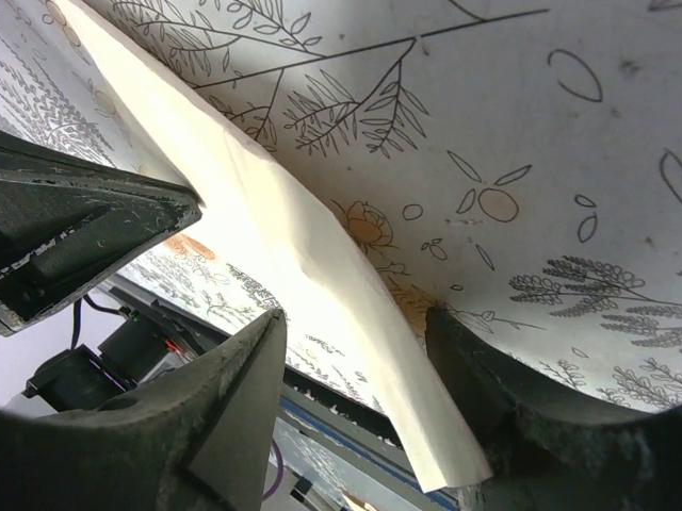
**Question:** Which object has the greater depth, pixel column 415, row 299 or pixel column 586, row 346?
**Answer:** pixel column 415, row 299

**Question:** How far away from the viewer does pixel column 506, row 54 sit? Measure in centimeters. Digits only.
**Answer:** 7.6

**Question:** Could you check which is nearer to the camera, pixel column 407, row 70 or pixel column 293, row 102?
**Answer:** pixel column 407, row 70

